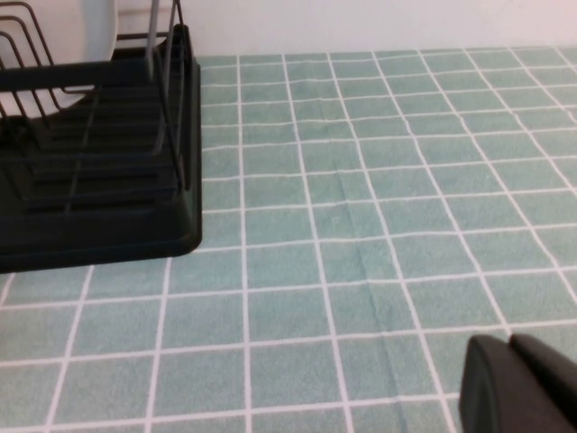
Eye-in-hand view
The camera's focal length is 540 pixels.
What depth does the camera see the spot at (390,231) at (cm)?
Answer: 38.8
closer one? the spot at (345,368) / the spot at (196,198)
Answer: spot at (345,368)
Is the spot at (418,93) further away from the camera than the spot at (189,409)?
Answer: Yes.
What's the z-distance of the spot at (96,312) from the camera (cm)?
Answer: 33.6
Judging from the image, how far is the spot at (189,409) from the spot at (196,198) (cm)?
Answer: 16.1
